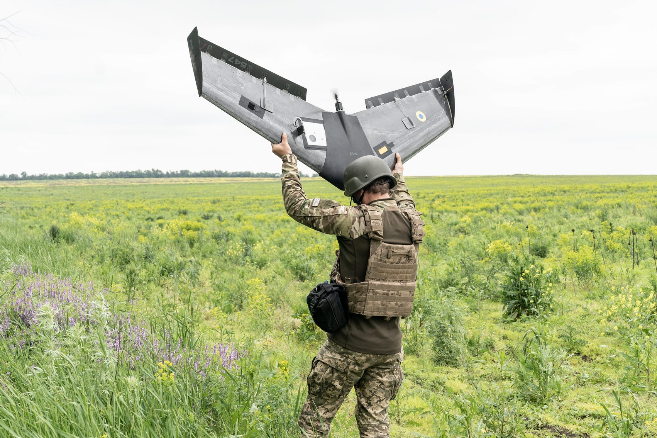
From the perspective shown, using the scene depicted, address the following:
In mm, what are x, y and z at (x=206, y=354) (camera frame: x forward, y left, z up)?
(3681, 998, -1108)

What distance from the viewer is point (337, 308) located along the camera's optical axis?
2928mm

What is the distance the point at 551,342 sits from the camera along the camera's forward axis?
5.77 m

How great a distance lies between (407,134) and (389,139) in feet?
0.79

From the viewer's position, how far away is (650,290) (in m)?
6.36

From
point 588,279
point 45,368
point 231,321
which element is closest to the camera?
point 45,368

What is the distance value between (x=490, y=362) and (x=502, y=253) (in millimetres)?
4521

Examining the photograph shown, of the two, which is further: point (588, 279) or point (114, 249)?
point (114, 249)

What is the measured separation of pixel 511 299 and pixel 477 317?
0.61 m

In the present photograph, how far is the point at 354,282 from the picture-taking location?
120 inches

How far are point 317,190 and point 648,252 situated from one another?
3966cm

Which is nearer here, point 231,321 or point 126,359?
point 126,359

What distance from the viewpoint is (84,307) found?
12.5 feet

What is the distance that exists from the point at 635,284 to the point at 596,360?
313 centimetres

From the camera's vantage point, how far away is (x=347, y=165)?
3.45m

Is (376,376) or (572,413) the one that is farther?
(572,413)

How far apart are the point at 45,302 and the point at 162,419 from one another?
2.11 m

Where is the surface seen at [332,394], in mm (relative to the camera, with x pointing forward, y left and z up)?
(3059, -30, -1196)

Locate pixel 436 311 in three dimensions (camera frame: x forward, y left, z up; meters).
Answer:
(5.81, -1.41, -1.20)

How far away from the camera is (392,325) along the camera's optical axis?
3.12 m

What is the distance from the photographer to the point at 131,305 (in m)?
4.10

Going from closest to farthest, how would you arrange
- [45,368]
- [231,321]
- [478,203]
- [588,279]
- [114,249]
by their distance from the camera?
1. [45,368]
2. [231,321]
3. [588,279]
4. [114,249]
5. [478,203]

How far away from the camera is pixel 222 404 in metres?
3.02
